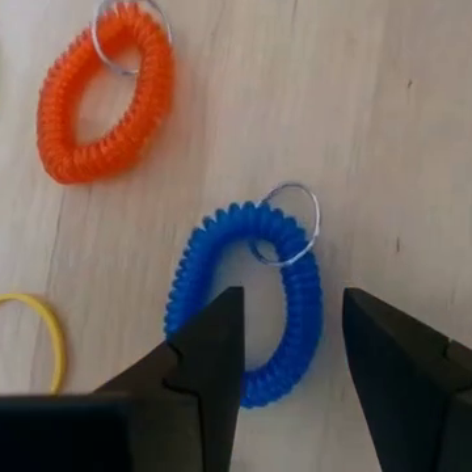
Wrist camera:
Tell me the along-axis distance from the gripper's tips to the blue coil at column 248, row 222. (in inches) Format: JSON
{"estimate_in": 0.8}
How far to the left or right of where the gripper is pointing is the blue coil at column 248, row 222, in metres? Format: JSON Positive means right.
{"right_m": -0.014}
